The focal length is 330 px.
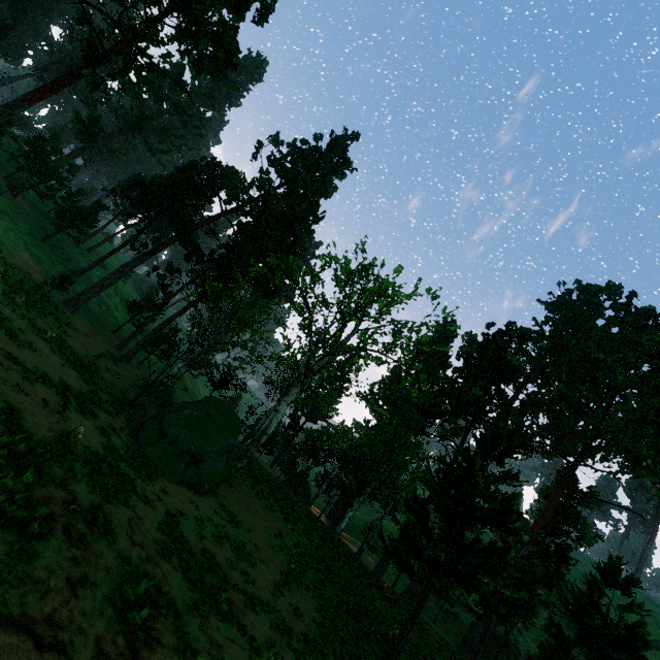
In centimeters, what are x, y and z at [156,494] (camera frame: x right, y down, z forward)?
(-773, 731, 1467)

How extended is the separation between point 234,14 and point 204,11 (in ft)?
27.0

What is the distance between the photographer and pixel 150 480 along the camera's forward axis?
603 inches

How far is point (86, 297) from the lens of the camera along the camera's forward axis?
34406mm

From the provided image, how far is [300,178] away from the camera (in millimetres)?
41844

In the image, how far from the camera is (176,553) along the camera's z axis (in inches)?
467

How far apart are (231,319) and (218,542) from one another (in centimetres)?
1982

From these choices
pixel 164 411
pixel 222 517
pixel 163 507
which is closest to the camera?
pixel 163 507

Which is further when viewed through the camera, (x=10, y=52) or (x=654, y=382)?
(x=10, y=52)

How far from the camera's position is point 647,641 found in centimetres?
1770

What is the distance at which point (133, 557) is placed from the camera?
968 cm

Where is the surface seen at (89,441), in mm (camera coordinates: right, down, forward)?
(-9480, 4405, 12992)

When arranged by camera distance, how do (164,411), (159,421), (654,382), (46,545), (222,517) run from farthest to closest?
(654,382)
(164,411)
(159,421)
(222,517)
(46,545)

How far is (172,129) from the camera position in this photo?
2751 inches

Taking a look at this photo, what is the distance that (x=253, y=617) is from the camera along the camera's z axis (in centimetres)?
1248

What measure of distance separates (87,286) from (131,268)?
13774mm

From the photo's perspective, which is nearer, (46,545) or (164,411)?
(46,545)

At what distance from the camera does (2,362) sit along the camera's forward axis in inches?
493

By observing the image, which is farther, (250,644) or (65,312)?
(65,312)

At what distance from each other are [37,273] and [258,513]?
104 feet

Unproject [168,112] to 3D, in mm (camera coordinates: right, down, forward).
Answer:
(-35793, -48144, 73188)

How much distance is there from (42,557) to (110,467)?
20.0 feet

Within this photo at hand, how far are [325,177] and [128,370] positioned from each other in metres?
33.6
